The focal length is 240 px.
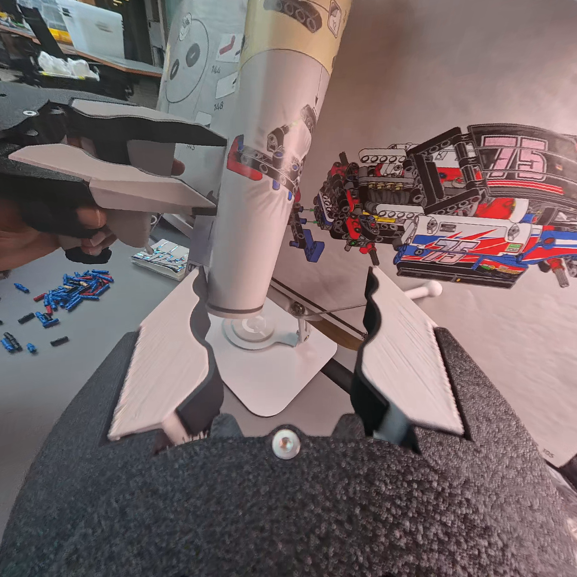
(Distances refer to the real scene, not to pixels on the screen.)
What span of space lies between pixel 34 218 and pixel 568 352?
308 mm

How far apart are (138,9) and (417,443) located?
752.2 centimetres

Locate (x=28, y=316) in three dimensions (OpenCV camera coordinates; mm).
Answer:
(-336, 36, 313)

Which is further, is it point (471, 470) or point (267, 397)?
point (267, 397)

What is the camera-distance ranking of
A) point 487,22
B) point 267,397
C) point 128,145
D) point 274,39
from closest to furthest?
point 274,39 < point 487,22 < point 128,145 < point 267,397

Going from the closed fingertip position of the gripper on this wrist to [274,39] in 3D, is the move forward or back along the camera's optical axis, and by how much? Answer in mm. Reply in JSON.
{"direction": "back", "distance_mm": 53}

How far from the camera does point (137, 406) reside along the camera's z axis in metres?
0.062

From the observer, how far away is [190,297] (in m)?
0.103

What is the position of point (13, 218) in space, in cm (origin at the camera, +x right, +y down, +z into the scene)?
(-16.9, -4.3, 14.9)

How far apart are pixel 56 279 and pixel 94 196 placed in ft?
1.149

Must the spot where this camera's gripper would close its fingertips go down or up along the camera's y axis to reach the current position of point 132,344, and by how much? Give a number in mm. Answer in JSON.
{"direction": "down", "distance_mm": 33}

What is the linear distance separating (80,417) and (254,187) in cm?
10.0

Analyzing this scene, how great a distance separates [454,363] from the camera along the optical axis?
75mm

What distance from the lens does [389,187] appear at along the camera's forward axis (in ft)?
0.482

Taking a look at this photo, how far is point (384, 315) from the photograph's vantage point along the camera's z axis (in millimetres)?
94

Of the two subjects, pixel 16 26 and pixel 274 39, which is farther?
pixel 16 26

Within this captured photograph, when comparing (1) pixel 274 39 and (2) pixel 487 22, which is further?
(2) pixel 487 22

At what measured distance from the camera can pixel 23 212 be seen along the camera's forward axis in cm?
13.6

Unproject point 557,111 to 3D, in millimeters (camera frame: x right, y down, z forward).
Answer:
(131, -86, 118)

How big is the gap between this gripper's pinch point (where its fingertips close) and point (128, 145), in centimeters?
15.8

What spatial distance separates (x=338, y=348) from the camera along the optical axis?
0.368 m

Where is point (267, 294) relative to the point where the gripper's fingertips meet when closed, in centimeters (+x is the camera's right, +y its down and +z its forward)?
(-1.6, 1.9, 3.9)

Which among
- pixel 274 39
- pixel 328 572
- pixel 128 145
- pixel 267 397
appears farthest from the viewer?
pixel 267 397

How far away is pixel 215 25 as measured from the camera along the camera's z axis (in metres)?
0.209

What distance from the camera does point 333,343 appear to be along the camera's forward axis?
36.7 cm

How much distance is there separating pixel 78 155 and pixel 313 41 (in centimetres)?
13.6

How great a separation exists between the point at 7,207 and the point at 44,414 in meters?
0.215
